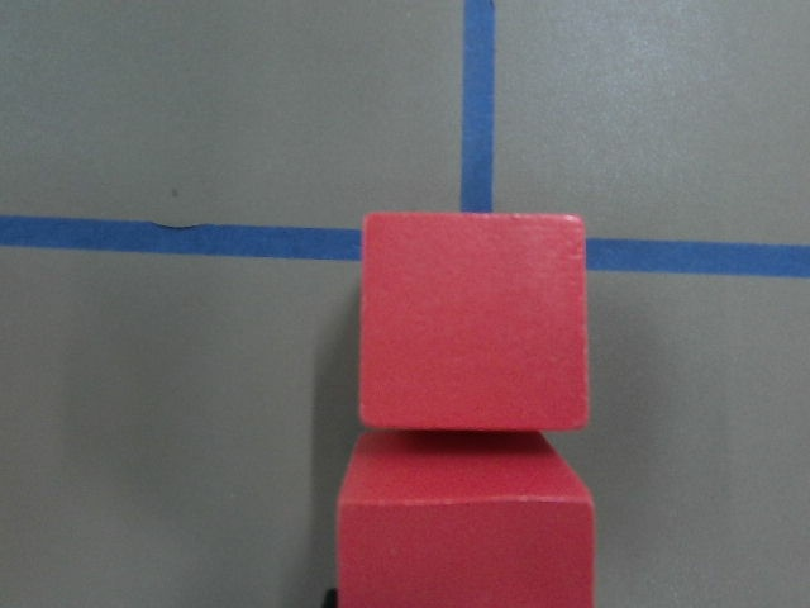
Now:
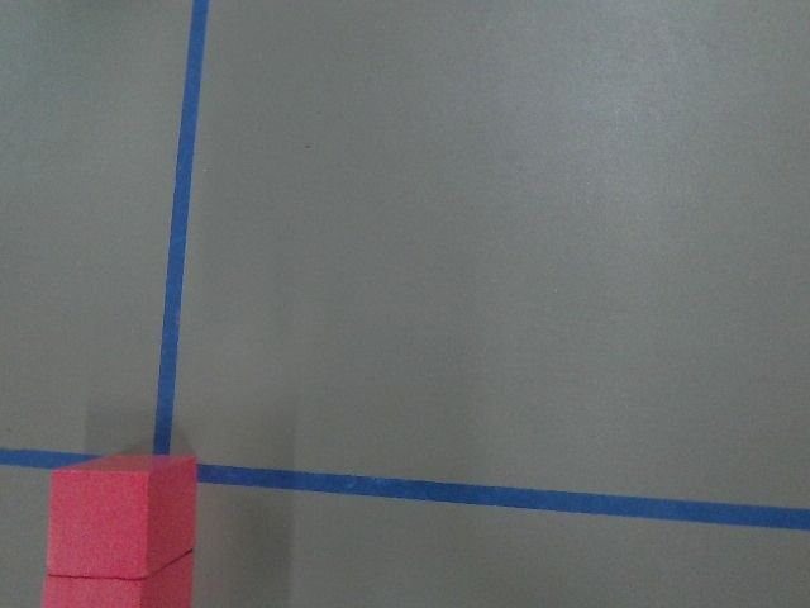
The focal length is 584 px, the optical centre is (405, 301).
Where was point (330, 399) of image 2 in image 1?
[782, 123]
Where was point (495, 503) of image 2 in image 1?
out of view
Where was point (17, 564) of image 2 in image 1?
[199, 430]
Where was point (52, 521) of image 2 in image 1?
[371, 289]
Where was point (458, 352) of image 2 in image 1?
out of view
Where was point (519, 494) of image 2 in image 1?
out of view
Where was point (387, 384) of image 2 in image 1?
out of view
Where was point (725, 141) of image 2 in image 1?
out of view
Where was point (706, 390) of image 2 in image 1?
out of view
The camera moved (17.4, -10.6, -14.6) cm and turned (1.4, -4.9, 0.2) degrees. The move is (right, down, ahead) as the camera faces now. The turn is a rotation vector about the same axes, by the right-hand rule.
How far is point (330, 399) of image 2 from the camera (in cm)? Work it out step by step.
Match in image 1: (782, 123)
Lens distortion: small
Corrected for the turn = (782, 123) rotated by (-1.4, 4.9, -0.2) degrees = (853, 127)
Shift in x = 853 − 330 = 523 px
Pixels from centre = 853 − 405 = 448 px
Depth = (focal length × move right − pixels from centre × move ahead) ÷ shift = (584 × 17.4 − 448 × (-14.6)) ÷ 523 = (10161.6 − (-6540.8)) ÷ 523 = 16702.4 ÷ 523 = 31.9 cm
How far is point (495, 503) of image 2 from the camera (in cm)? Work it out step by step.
Match in image 1: out of view, so can't triangulate
Estimated depth ≈ 30.1 cm
